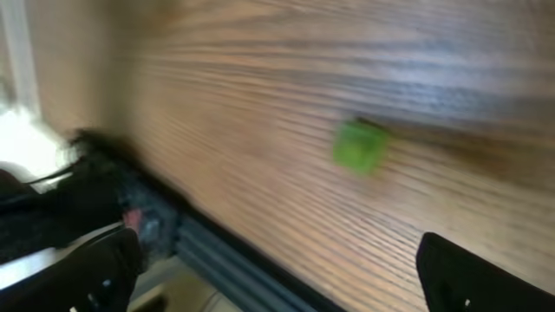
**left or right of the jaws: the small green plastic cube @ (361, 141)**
Right.

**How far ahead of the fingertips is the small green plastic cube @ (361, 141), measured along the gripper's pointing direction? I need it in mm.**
98 millimetres.

